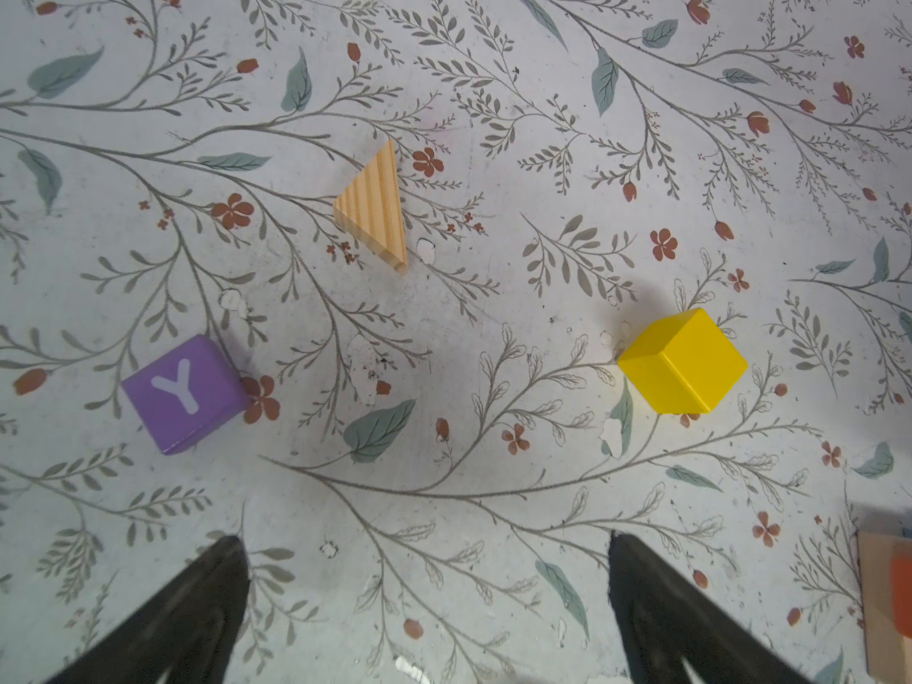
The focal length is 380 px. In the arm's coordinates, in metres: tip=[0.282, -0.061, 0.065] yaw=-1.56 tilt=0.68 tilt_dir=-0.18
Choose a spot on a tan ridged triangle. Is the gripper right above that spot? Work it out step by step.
Tan ridged triangle: pixel (376, 207)
Where the gripper would land: (404, 506)
Gap right in the image ≈ -0.015 m
Gap up in the image ≈ 0.114 m
Image right, in the arm's axes = (cos(yaw), sin(yaw)) = (cos(-1.56), sin(-1.56)) = (0.011, -1.000)
Image up, in the arm's axes = (-sin(yaw), cos(yaw)) = (1.000, 0.011)
Move = gap right * image right + gap up * image up = -0.015 * (0.011, -1.000) + 0.114 * (1.000, 0.011) = (0.114, 0.016) m
Goal = tip + move = (0.282, -0.061) + (0.114, 0.016) = (0.396, -0.045) m
Length of the move = sqrt(0.114^2 + 0.016^2) = 0.115 m
Lined up (within 0.02 m)? 0.115 >= 0.02, so no
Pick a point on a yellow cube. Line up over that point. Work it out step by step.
Yellow cube: pixel (681, 361)
Where the gripper would land: (404, 506)
Gap right in the image ≈ 0.110 m
Gap up in the image ≈ 0.053 m
Image right, in the arm's axes = (cos(yaw), sin(yaw)) = (cos(-1.56), sin(-1.56)) = (0.011, -1.000)
Image up, in the arm's axes = (-sin(yaw), cos(yaw)) = (1.000, 0.011)
Move = gap right * image right + gap up * image up = 0.110 * (0.011, -1.000) + 0.053 * (1.000, 0.011) = (0.054, -0.109) m
Goal = tip + move = (0.282, -0.061) + (0.054, -0.109) = (0.336, -0.170) m
Length of the move = sqrt(0.054^2 + (-0.109)^2) = 0.122 m
Lined up to begin with (within 0.02 m)? 0.122 >= 0.02, so no
